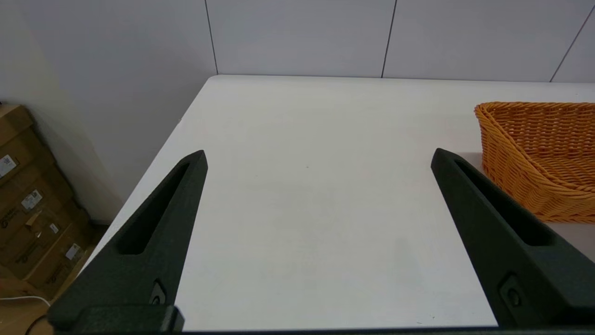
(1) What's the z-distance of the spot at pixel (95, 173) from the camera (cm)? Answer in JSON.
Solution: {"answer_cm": 101.6}
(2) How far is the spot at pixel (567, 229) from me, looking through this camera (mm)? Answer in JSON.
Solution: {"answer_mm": 364}
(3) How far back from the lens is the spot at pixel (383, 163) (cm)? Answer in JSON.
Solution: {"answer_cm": 46.5}
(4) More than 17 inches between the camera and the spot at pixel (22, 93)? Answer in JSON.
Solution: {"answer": true}
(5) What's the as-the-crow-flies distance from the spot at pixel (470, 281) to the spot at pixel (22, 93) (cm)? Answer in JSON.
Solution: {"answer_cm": 113.3}
